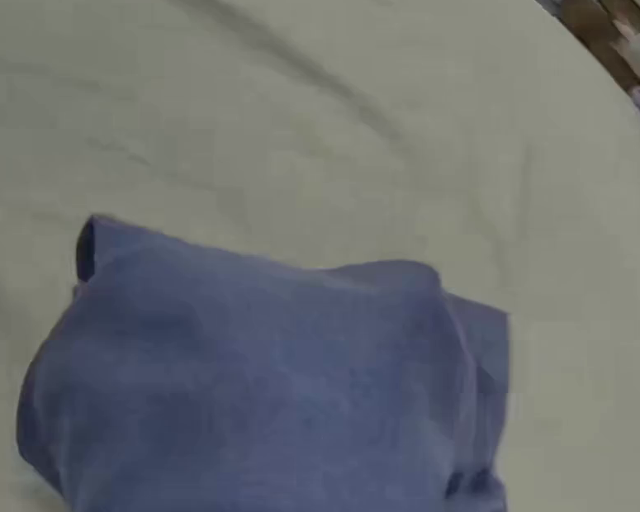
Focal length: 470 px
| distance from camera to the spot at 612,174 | 64 centimetres. |
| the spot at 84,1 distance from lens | 24 centimetres. |
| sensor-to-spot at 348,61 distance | 35 centimetres. |
